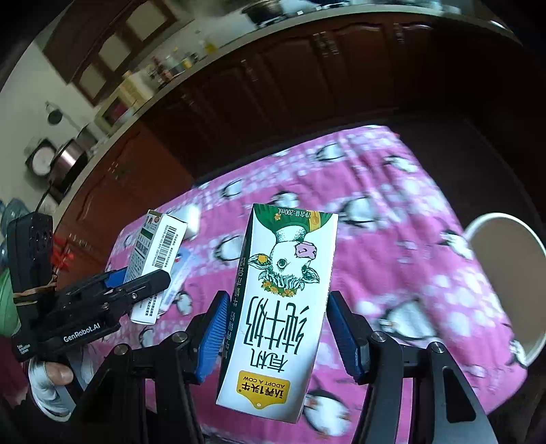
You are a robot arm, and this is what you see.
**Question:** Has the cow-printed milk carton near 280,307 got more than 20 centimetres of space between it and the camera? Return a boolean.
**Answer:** false

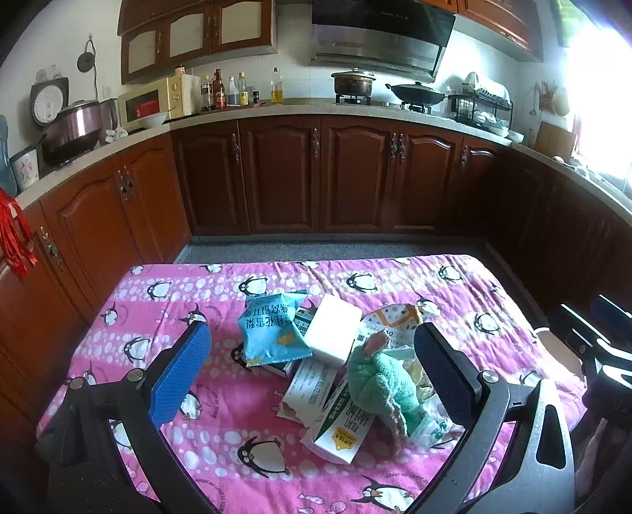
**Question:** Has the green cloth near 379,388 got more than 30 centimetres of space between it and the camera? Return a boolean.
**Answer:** false

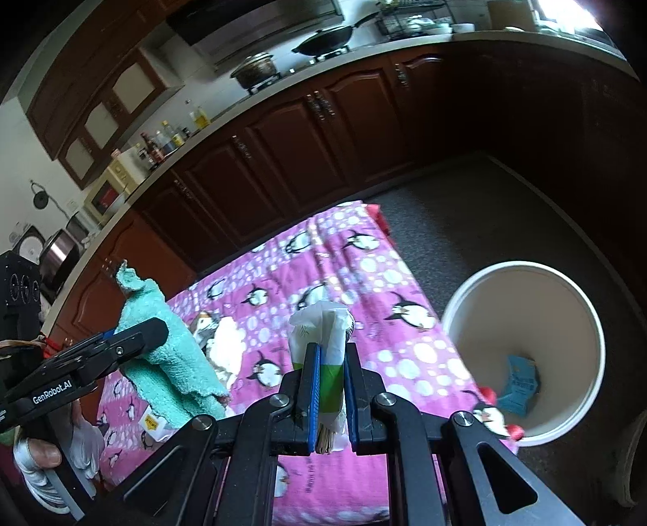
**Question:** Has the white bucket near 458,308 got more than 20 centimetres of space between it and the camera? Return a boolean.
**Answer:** true

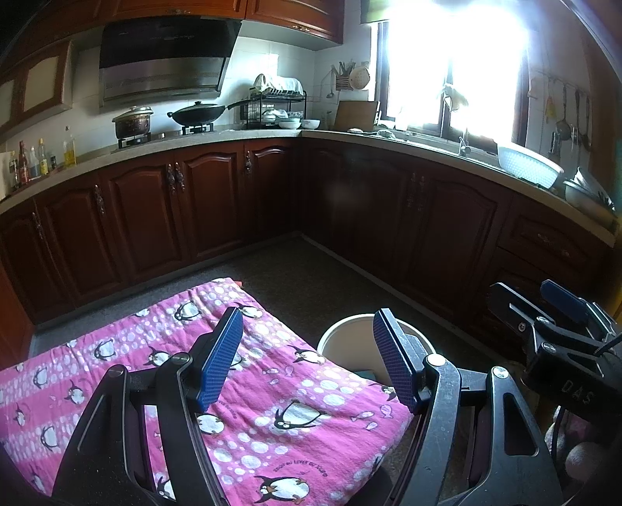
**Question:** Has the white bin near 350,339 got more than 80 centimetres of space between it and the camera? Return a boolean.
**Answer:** false

